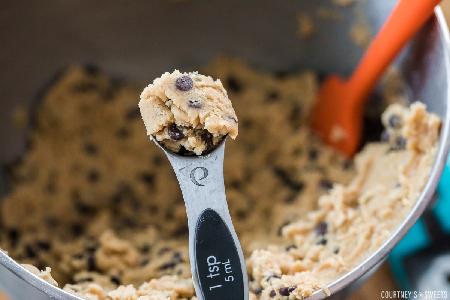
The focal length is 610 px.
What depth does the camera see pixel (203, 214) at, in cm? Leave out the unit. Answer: 19.1
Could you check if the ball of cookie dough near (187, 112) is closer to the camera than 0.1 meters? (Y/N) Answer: N.
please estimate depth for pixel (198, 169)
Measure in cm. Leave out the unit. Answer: 19.4
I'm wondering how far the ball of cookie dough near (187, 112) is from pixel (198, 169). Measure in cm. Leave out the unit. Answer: 1.9
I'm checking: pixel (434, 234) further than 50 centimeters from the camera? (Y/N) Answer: N.
